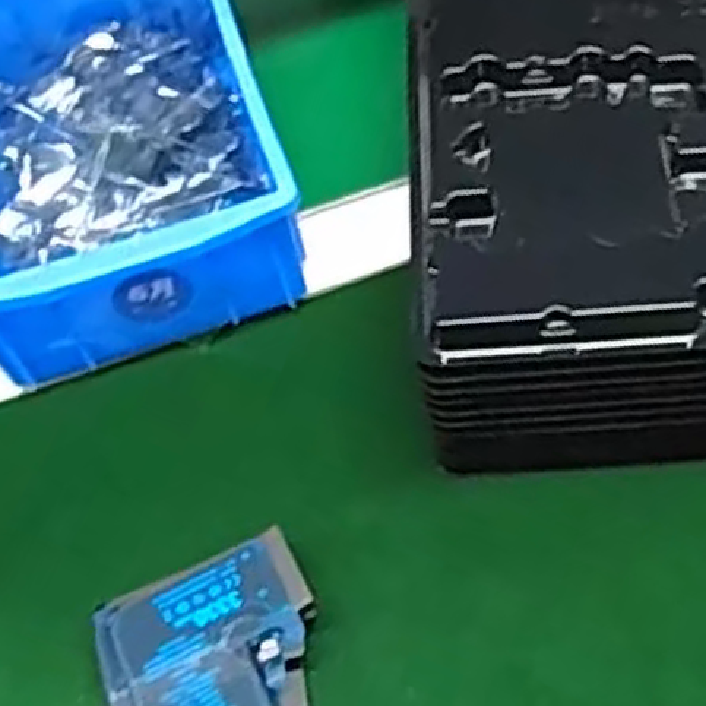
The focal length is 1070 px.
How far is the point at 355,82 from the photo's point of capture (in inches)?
22.52

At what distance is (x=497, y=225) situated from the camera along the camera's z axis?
360 mm

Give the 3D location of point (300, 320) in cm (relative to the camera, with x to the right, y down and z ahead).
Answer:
(-2.1, -1.3, 43.4)

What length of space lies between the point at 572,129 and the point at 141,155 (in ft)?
0.584

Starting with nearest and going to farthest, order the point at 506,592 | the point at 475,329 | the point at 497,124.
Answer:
the point at 475,329 → the point at 506,592 → the point at 497,124

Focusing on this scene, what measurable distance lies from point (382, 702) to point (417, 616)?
3.0cm

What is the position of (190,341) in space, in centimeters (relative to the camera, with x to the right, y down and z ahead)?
(-6.4, -0.5, 43.7)

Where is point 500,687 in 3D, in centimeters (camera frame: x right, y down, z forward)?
(4.7, 10.5, 33.7)

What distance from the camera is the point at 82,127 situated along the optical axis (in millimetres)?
473

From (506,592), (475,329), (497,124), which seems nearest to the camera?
(475,329)

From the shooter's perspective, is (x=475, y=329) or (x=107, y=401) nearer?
(x=475, y=329)

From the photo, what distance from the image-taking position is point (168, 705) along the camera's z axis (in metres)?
0.326

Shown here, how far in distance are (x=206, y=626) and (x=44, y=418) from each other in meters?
0.125

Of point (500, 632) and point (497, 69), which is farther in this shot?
point (497, 69)

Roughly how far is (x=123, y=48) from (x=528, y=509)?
28.0 cm

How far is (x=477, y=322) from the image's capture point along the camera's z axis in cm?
32.3

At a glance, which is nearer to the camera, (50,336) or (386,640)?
(386,640)

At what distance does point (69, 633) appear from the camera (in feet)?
1.223

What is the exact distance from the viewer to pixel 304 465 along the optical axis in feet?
1.300

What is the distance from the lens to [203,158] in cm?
45.5

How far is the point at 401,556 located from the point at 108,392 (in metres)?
0.135

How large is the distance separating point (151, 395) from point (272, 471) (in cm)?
6.1

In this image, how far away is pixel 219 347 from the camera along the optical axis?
433 mm
